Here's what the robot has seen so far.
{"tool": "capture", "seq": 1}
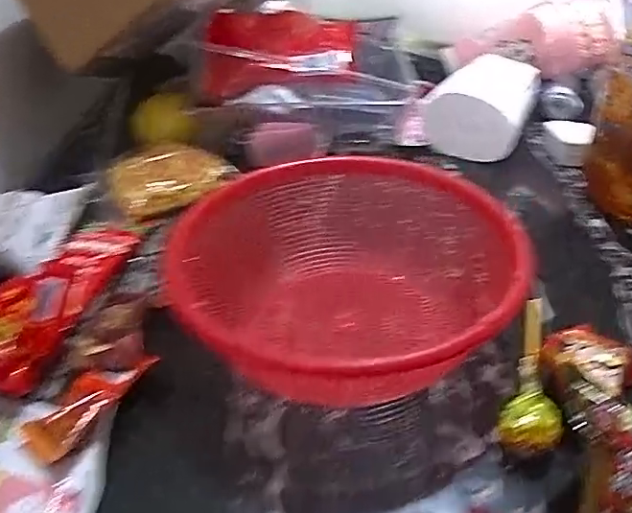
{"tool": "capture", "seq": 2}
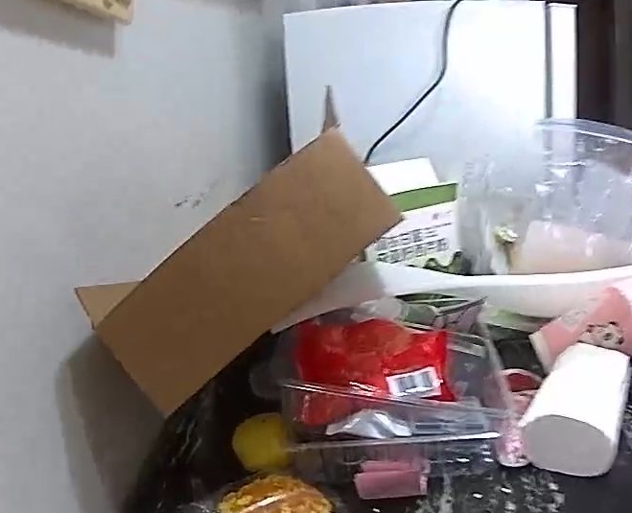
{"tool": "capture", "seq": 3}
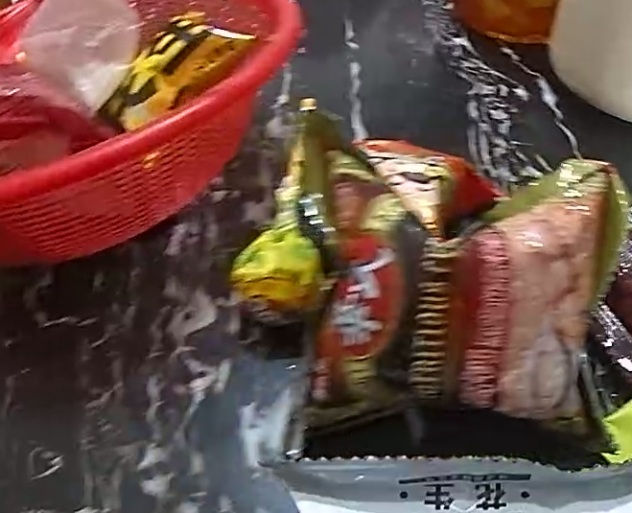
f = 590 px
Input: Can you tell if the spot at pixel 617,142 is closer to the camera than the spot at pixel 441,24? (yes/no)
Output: Yes
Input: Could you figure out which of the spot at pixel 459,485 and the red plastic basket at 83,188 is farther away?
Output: The red plastic basket at 83,188 lies farther out.
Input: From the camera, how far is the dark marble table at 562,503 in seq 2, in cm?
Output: Estimated at 40.4 centimeters.
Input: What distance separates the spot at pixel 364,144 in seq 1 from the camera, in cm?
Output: The spot at pixel 364,144 in seq 1 sits about 50.9 centimeters away.
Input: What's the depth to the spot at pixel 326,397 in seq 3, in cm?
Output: Roughly 13.5 centimeters from the viewpoint.
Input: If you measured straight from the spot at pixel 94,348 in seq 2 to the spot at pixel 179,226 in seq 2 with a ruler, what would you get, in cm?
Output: That's roughly 24.6 centimeters.
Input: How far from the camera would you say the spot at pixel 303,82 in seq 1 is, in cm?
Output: I'd say 49.7 centimeters.
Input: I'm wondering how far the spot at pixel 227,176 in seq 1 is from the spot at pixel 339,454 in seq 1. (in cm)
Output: About 26.2 centimeters apart.
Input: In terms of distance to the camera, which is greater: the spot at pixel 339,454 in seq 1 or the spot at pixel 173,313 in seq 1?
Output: The spot at pixel 173,313 in seq 1 is further away.
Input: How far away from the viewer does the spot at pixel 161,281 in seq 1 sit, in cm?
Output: I'd say 36.8 centimeters.
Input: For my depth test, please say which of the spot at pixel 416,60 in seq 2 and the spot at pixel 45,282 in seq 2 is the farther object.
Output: I'd go with the spot at pixel 416,60 in seq 2.
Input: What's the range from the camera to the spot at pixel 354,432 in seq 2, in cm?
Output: That's 47.9 centimeters.
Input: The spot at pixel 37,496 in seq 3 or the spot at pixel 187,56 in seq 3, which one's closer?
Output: The spot at pixel 37,496 in seq 3 is closer to the camera.
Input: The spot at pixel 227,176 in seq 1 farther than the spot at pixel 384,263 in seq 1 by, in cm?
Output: 9.6 centimeters behind.
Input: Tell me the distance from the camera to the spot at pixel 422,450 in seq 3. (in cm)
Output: Approximately 14.7 centimeters.
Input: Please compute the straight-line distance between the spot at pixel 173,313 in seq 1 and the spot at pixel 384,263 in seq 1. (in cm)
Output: They're about 13.0 centimeters apart.
